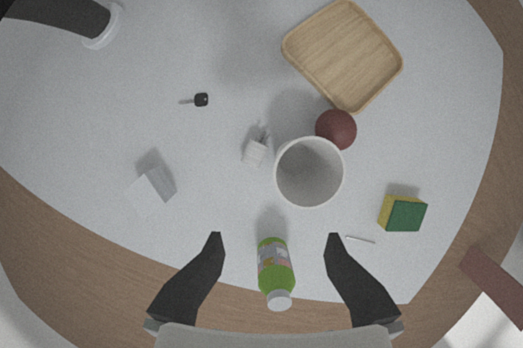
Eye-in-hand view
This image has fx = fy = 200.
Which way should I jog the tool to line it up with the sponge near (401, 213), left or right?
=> Going by the photo, right.
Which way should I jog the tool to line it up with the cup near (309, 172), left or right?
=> Going by the photo, right.
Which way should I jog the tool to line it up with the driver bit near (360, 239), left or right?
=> Going by the photo, right.
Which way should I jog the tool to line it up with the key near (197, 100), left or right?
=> Going by the photo, left.
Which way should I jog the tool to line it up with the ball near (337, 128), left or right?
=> Going by the photo, right.
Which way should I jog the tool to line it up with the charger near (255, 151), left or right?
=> Going by the photo, left.
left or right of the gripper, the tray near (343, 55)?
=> Hmm, right.
